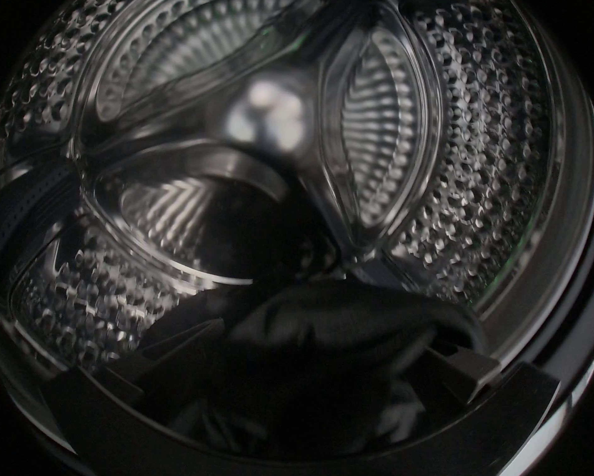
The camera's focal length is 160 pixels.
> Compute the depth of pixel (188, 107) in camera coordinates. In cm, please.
10.4 cm.
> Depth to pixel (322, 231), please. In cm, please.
23.9 cm.
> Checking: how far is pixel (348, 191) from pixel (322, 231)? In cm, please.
6.9 cm.
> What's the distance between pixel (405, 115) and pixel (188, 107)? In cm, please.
25.9 cm.
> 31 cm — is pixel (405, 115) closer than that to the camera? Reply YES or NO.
YES.
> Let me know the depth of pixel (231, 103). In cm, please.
11.0 cm.
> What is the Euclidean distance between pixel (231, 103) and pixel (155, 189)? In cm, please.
13.3 cm.
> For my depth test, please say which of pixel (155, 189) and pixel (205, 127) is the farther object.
Pixel (155, 189).
